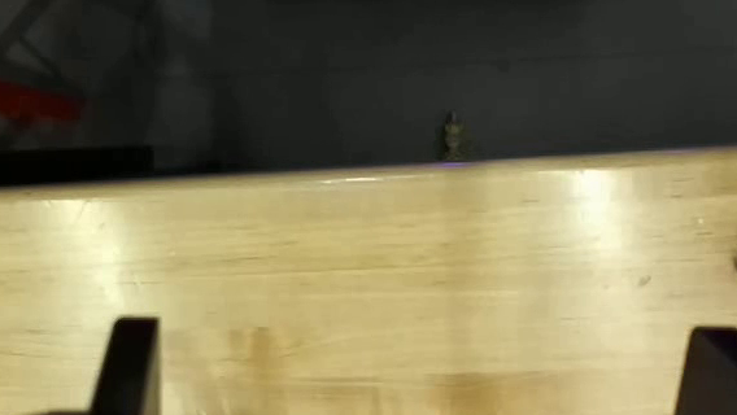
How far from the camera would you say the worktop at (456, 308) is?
464 mm

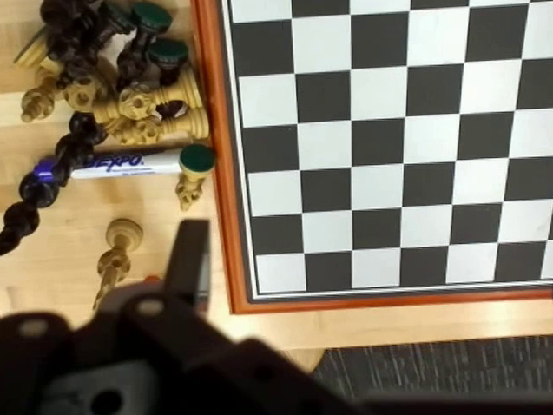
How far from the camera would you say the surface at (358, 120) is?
467 mm

